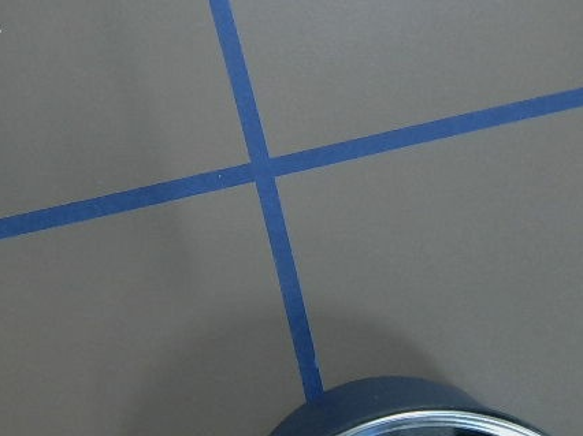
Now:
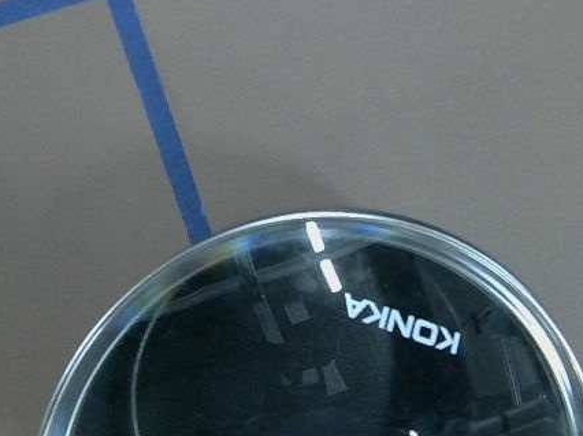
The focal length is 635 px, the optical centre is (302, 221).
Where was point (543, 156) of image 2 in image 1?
out of view
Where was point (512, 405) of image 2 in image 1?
out of view
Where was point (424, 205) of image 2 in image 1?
[500, 373]
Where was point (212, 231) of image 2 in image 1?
[323, 384]
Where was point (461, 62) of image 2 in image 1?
[538, 255]
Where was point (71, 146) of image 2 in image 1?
[215, 302]
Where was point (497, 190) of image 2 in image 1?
[561, 365]
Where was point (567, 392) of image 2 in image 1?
out of view
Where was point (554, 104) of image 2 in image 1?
out of view
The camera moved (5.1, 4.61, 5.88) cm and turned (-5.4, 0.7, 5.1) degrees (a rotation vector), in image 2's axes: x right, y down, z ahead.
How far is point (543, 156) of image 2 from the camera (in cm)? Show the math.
Same point in image 1: out of view, so can't triangulate
Estimated depth ≈ 28.7 cm
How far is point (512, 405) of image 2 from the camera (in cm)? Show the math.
Same point in image 1: out of view, so can't triangulate
Estimated depth ≈ 22.7 cm
